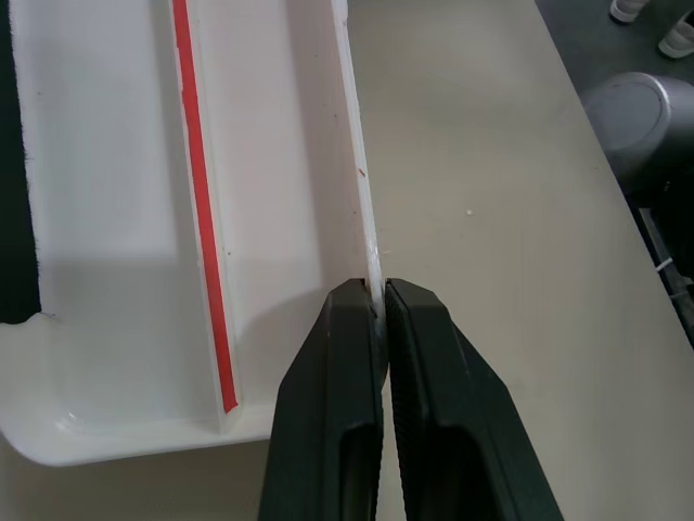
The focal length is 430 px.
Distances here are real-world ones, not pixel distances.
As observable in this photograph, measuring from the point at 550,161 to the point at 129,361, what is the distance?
0.494 feet

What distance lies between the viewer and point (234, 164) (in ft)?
0.40

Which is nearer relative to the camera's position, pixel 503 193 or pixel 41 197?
pixel 41 197

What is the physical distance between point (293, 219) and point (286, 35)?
0.06 metres

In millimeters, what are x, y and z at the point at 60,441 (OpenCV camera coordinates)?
(-70, 44, 104)

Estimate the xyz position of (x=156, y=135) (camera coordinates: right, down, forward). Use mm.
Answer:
(-54, -36, 120)

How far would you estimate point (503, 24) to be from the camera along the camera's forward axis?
18.1cm

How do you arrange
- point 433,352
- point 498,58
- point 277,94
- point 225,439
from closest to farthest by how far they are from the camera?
1. point 433,352
2. point 225,439
3. point 277,94
4. point 498,58

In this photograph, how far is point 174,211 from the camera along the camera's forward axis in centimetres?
11.7

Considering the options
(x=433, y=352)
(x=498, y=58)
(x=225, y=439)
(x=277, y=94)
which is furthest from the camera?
(x=498, y=58)

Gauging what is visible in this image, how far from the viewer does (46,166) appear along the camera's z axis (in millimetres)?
116

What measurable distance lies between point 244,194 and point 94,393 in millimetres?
65

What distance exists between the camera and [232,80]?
0.13 metres

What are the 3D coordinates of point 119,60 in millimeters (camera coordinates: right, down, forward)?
(-65, -59, 122)

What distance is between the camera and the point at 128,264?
114 millimetres

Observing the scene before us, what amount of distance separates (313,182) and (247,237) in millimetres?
25

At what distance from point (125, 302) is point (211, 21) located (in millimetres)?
88

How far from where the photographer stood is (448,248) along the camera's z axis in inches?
5.10

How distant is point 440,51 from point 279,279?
117 mm

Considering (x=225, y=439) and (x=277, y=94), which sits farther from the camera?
(x=277, y=94)

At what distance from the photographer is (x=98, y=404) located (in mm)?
109

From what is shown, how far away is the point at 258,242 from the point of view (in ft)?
0.39

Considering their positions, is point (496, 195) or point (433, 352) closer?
point (433, 352)
